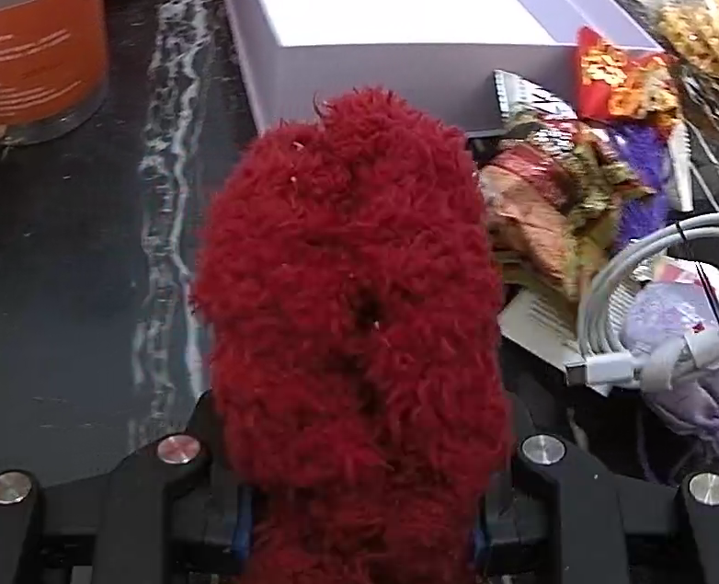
Distance between the point at (468, 123) and the point at (192, 252) please
[centimetres]
~14.8 cm
Depth of the point at (659, 158) from the viewer? [centimetres]
~23.7 cm
The point at (302, 28) — depth? [centimetres]
~30.2 cm
Compute the depth of the point at (192, 252) in camera coordinates. [centimetres]
~21.2 cm
